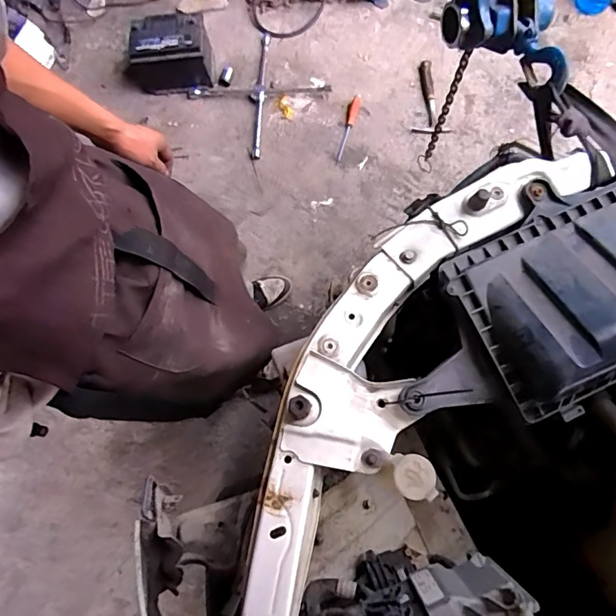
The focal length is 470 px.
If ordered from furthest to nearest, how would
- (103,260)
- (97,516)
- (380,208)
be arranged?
(380,208) > (97,516) > (103,260)

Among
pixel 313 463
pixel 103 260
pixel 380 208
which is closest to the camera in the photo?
pixel 103 260

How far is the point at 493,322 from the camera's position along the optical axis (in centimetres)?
53.0

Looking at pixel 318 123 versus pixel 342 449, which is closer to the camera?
pixel 342 449

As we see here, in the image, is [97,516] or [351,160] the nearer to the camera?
[97,516]

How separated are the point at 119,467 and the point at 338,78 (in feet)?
4.797

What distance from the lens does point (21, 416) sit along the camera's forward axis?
0.364 metres

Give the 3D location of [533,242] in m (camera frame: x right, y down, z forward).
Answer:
(0.269, -0.078, 0.551)

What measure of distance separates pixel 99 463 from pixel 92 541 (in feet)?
0.652

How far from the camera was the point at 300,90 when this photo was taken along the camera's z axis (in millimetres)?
1626

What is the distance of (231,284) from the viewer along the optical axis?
827mm

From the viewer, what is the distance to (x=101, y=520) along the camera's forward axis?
4.333 feet

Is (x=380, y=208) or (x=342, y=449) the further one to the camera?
(x=380, y=208)

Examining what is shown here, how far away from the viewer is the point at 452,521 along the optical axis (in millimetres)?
815

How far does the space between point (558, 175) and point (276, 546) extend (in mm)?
584

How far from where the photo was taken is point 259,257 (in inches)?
59.06

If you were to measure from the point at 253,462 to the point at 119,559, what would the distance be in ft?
1.392

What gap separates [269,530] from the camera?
457 mm

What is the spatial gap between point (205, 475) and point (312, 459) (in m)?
0.967

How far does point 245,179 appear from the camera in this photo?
1.558 metres

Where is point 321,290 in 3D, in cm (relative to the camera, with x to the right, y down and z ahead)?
(4.3, -5.6, 145.5)

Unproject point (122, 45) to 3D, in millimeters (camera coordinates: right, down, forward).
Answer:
(-696, -985, 1710)

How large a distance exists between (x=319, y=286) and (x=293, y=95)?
714 mm
